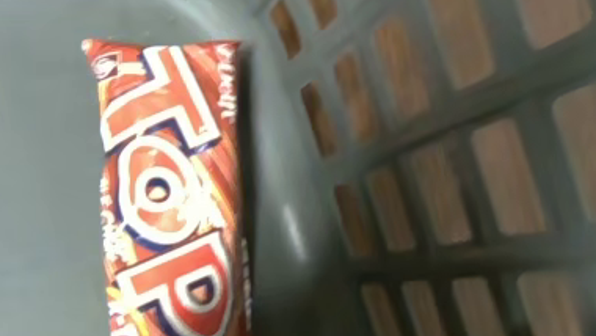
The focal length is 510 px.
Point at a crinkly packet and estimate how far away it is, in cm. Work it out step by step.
Location: (168, 85)
Edges: (106, 272), (243, 260)
Size in the image = sqrt((243 - 106)^2 + (272 - 260)^2) = 138 px
True size: about 3.9 cm
Depth = focal length * true size / size in the image = 510 * 3.9 / 138 = 14.4 cm
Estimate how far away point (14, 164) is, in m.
0.153
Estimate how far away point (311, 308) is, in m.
0.182
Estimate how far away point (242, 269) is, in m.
0.160
